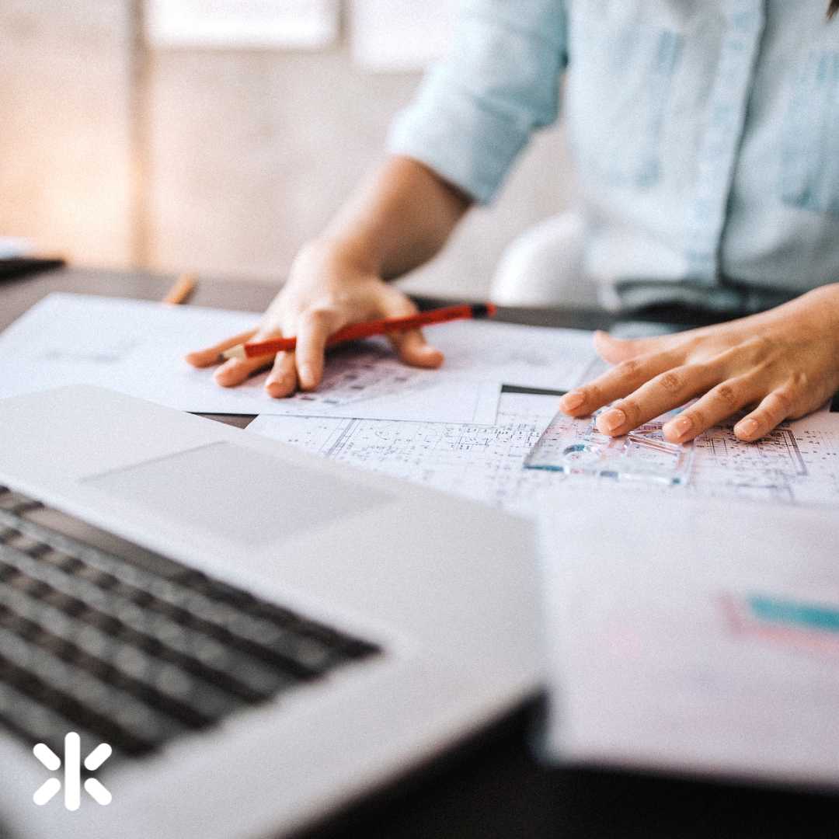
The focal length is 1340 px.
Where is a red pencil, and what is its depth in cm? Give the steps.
Location: (370, 328)
Endpoints: (221, 353), (493, 305)
Apparent size = √((493 − 221)² + (353 − 305)²) = 276 px
True size ≈ 15.1 cm
Distance = focal length × true size ÷ apparent size = 1340 × 15.1 ÷ 276 = 73.3 cm
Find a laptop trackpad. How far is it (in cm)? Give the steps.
Location: (239, 492)
Endpoints: (85, 480), (388, 500)
Apparent size = √((388 − 85)² + (500 − 480)²) = 304 px
True size ≈ 11.8 cm
Distance = focal length × true size ÷ apparent size = 1340 × 11.8 ÷ 304 = 52.0 cm
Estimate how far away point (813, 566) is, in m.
0.46
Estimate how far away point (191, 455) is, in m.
0.55
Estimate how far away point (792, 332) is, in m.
0.68
